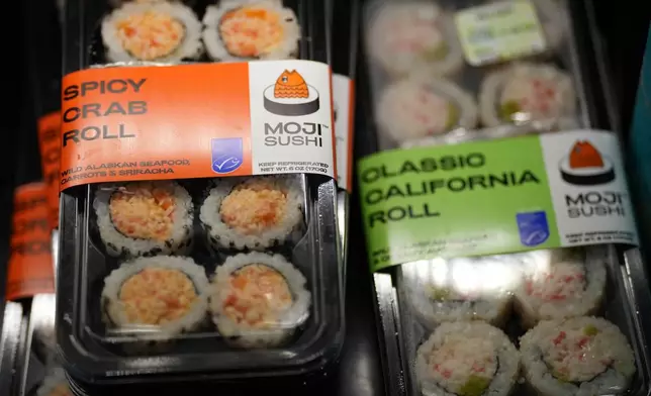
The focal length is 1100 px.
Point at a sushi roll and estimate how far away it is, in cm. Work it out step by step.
Location: (459, 290)
Edge pixels: (403, 287), (510, 293)
Size in pixels = √((510 − 403)² + (293 − 287)²) = 107 px
Physical size ≈ 3.7 cm
Distance = focal length × physical size / size in pixels = 1100 × 3.7 / 107 = 38.0 cm
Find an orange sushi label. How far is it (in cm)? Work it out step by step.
Location: (196, 121)
Edge pixels: (61, 129), (332, 115)
Size in pixels = √((332 − 61)² + (129 − 115)²) = 271 px
Physical size ≈ 8.9 cm
Distance = focal length × physical size / size in pixels = 1100 × 8.9 / 271 = 36.1 cm
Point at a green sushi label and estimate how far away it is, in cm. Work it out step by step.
Location: (495, 197)
Edge pixels: (362, 209), (625, 185)
Size in pixels = √((625 − 362)² + (209 − 185)²) = 264 px
Physical size ≈ 9.2 cm
Distance = focal length × physical size / size in pixels = 1100 × 9.2 / 264 = 38.3 cm
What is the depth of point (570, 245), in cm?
37.4
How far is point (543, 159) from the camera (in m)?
0.39
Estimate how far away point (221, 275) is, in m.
0.35
